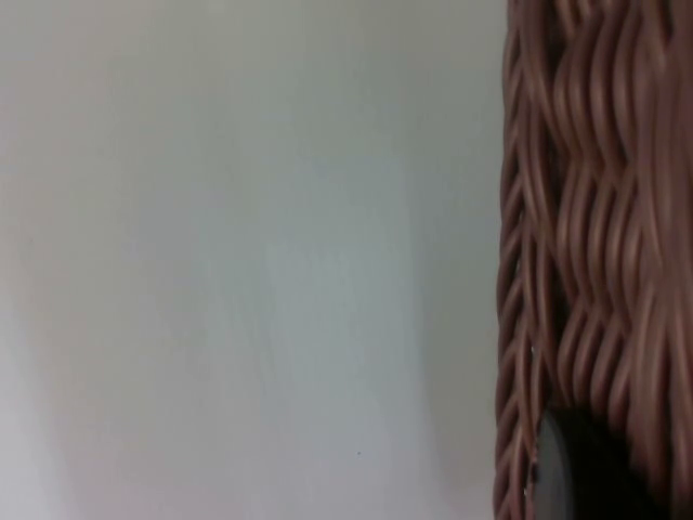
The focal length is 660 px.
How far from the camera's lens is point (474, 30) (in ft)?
0.827

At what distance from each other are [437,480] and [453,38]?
18.0 cm

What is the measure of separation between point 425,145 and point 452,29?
4.3 cm

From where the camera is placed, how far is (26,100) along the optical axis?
20.6cm

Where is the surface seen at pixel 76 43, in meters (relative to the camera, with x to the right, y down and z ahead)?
(-0.086, -0.072, 0.211)

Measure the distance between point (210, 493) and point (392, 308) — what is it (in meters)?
0.097

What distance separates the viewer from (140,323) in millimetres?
226

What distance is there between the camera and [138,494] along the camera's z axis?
9.12 inches

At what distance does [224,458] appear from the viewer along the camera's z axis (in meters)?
0.243

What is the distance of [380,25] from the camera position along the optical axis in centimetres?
24.5

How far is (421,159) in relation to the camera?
25.7 centimetres

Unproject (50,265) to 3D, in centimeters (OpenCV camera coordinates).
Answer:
(-9.5, -0.2, 21.2)

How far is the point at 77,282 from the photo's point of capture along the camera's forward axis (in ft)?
0.710

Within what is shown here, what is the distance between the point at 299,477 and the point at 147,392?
2.70 inches

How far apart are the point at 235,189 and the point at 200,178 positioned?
0.013 metres

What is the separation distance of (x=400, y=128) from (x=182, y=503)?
6.24 inches

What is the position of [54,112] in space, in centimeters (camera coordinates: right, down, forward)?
(-9.3, -5.0, 21.0)

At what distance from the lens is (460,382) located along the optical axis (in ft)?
0.924
